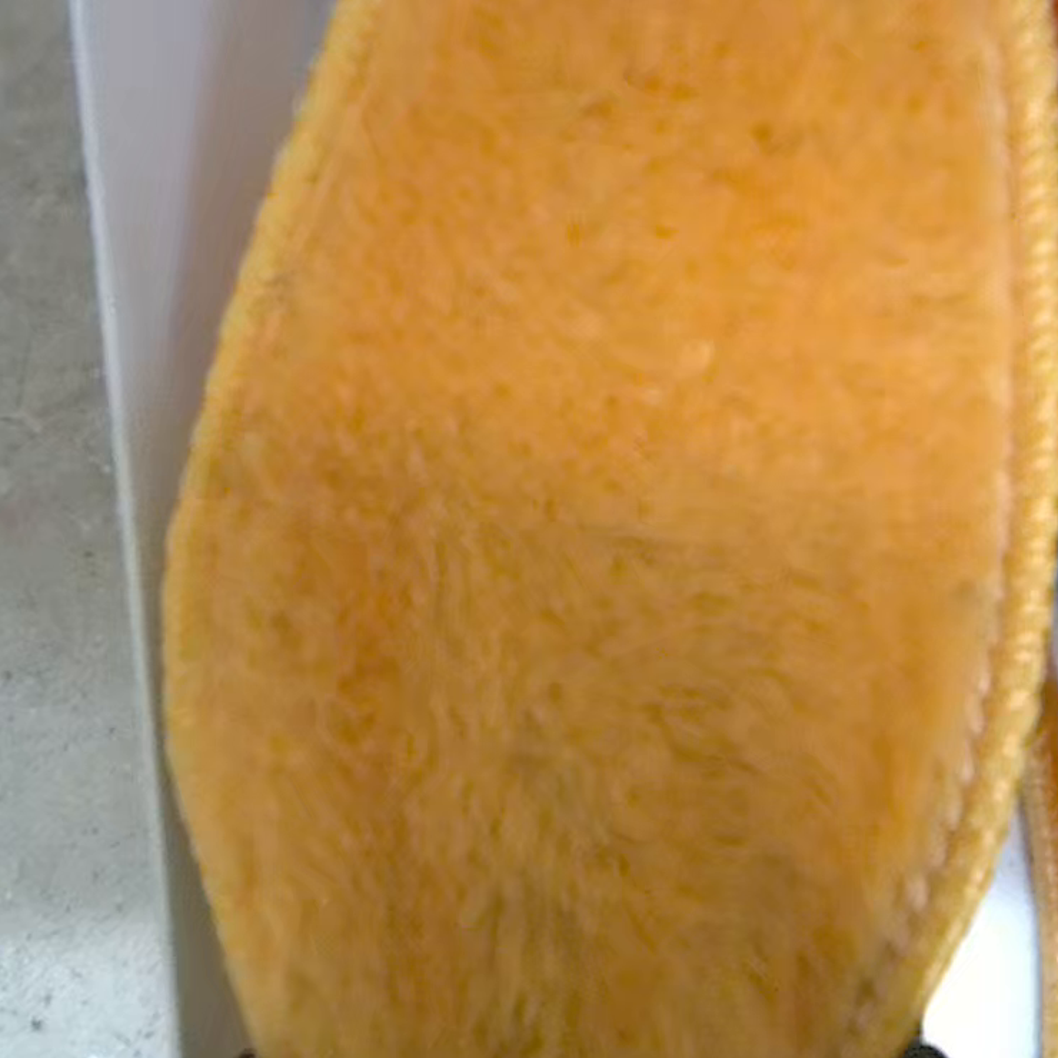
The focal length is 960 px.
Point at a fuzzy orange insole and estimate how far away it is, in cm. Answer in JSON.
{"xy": [605, 582], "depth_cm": 8.7}
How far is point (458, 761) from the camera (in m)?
0.088
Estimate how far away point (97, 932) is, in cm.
13.7
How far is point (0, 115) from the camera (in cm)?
12.5
